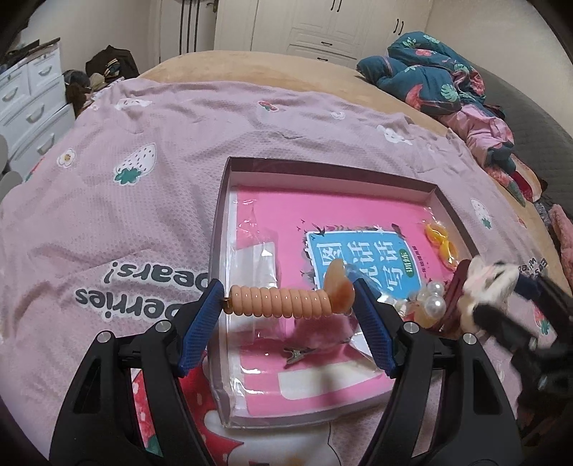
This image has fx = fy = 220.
The small metal clip at [297, 355] or the shallow box at [333, 170]: which one is nearer the camera?
Answer:
the small metal clip
Which of the two, point [445, 97] or the pink strawberry-print bedspread at [143, 186], is further from the camera?
Answer:
Point [445, 97] is further.
From the camera, how far is the blue label at [362, 254]? No need to be exact.
Answer:
Looks like 21 cm.
